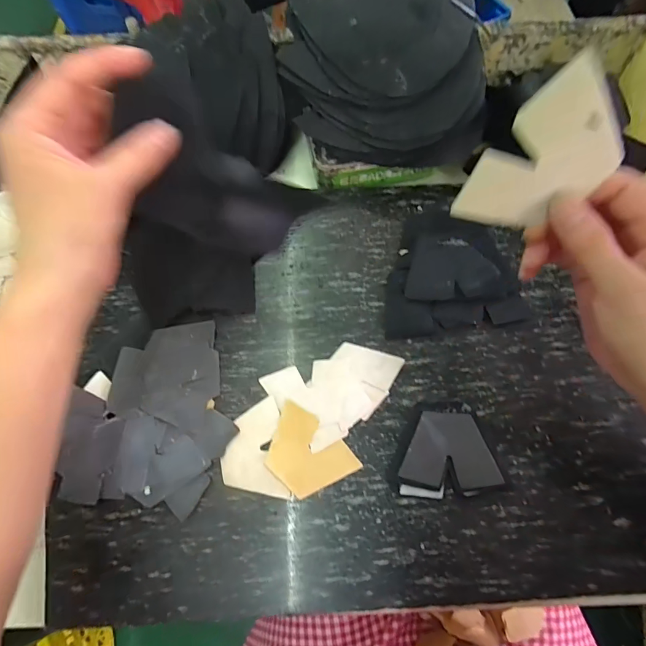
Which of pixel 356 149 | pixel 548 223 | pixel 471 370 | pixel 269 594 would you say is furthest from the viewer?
pixel 356 149

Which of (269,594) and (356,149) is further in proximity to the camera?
(356,149)

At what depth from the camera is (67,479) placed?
0.30 metres

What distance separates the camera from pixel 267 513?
298 mm

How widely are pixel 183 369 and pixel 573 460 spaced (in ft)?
1.14

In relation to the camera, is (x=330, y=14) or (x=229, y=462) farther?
(x=330, y=14)

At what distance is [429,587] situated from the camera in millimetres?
279

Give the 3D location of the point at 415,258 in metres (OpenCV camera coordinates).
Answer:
(0.092, -0.064, 0.367)

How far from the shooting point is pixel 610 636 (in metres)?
0.91

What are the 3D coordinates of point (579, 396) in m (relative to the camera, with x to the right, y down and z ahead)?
(0.229, 0.065, 0.328)

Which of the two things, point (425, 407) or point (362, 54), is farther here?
point (362, 54)

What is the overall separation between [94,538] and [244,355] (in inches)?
7.32

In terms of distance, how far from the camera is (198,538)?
29.3 centimetres

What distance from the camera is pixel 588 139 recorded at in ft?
0.57

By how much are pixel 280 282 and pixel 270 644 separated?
14.85 inches

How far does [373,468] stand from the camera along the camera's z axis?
31.0 cm

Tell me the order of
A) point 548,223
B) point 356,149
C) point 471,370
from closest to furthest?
point 548,223
point 471,370
point 356,149

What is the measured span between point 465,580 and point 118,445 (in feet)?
0.98

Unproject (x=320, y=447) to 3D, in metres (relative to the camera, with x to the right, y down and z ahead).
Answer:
(-0.002, 0.107, 0.314)

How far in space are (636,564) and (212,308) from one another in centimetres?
40.8

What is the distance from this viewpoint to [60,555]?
29.0 centimetres

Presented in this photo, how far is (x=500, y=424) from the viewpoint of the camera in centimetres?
32.2

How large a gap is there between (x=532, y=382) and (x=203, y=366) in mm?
301
